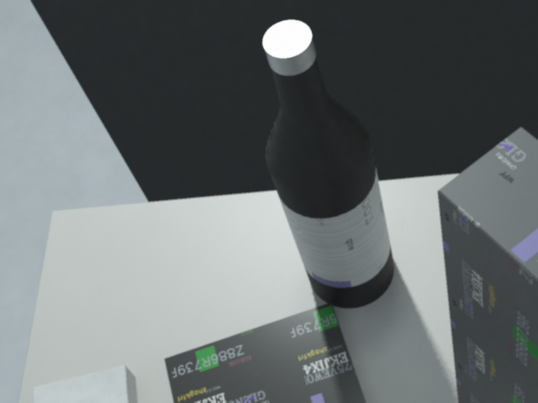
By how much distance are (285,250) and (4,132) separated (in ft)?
4.796

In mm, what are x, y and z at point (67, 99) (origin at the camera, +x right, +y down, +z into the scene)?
(-470, -239, 2155)

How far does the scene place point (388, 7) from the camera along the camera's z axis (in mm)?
931

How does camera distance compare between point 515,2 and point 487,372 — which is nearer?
point 487,372

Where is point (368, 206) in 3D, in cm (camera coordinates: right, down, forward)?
(7.4, 0.3, 68.1)

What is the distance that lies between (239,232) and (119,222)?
12.2cm

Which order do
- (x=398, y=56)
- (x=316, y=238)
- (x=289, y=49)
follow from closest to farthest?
1. (x=289, y=49)
2. (x=316, y=238)
3. (x=398, y=56)

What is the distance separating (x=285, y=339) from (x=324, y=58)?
35.3 cm

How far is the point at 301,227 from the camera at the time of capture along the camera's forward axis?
69.3 centimetres

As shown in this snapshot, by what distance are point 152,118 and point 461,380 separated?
1.824 feet

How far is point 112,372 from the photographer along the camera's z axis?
775 mm

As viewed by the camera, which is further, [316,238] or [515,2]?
[515,2]

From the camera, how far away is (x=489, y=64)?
1000mm

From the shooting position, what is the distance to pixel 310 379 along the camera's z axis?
755mm

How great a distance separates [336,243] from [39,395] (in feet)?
0.948

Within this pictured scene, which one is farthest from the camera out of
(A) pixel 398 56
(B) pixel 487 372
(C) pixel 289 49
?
(A) pixel 398 56

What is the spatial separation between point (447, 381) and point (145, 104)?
1.674 feet

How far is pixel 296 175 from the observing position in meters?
0.636

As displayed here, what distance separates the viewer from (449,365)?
74.7 cm

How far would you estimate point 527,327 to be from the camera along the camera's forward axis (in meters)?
0.486

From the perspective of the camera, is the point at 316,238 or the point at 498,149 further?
the point at 316,238

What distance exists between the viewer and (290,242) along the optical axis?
0.840 meters

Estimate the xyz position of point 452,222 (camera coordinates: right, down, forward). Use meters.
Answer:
(0.096, 0.011, 0.481)
